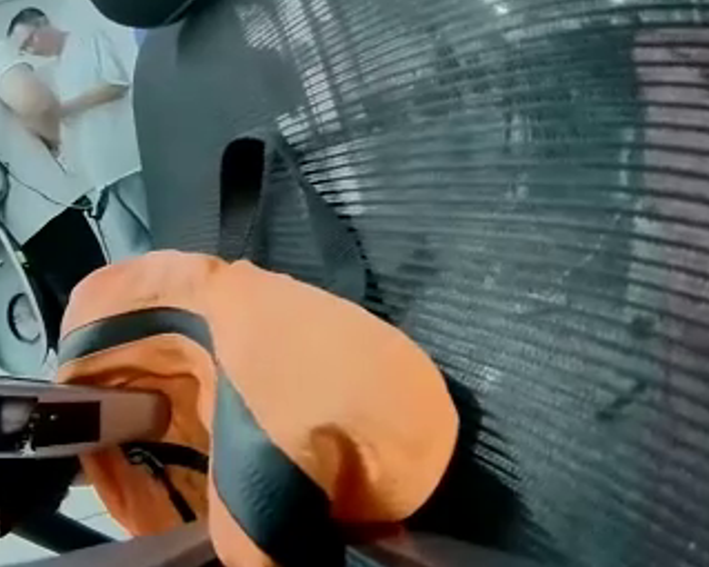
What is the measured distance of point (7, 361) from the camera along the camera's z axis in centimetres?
70.1

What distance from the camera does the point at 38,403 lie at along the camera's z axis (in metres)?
0.098

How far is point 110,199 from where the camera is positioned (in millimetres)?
1459

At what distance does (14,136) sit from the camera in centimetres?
68.3

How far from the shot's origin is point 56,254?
0.851 metres

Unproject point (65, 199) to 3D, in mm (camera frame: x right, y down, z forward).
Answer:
(-915, -327, 856)

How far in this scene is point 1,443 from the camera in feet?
0.265

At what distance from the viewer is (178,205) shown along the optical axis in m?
0.255

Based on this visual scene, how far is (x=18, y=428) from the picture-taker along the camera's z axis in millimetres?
88

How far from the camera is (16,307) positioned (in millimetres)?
734
